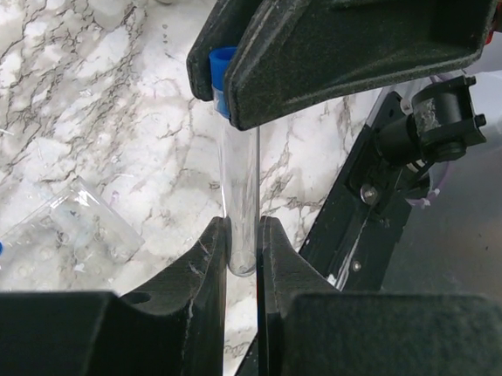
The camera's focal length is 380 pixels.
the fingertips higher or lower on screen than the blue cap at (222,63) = lower
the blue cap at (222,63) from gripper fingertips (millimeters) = 73
